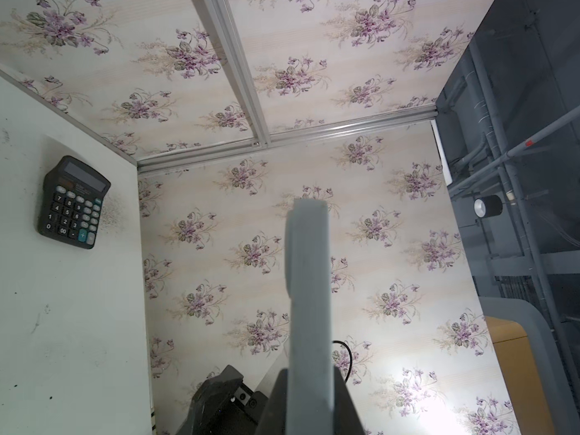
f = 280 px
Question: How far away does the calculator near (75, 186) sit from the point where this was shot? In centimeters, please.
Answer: 54.3 cm

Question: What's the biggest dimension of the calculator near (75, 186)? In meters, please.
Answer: 0.148 m

